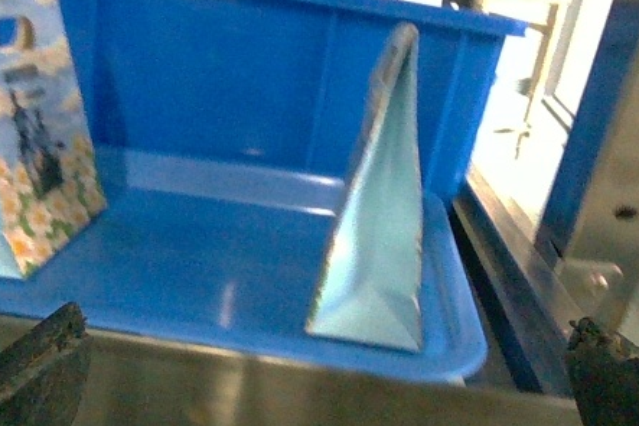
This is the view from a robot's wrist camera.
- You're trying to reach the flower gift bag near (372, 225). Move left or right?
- Right
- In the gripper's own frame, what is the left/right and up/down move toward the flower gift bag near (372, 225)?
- Right 3.7 centimetres, then down 8.6 centimetres
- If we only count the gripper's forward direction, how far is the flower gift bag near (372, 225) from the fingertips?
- 16.2 centimetres
